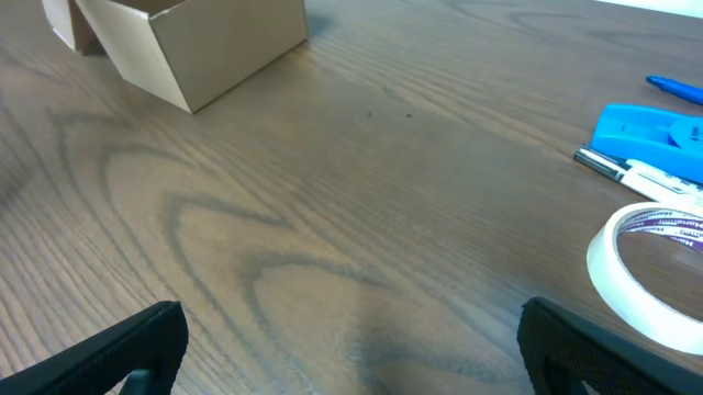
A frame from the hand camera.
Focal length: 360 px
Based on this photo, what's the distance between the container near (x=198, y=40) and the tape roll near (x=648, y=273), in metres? 0.401
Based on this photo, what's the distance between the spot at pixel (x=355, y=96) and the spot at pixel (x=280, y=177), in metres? 0.130
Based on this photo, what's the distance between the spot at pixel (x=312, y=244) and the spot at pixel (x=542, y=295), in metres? 0.153
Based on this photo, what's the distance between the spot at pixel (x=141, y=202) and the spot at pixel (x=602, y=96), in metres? 0.439
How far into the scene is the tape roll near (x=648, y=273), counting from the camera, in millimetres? 227
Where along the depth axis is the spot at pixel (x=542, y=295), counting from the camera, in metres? 0.222
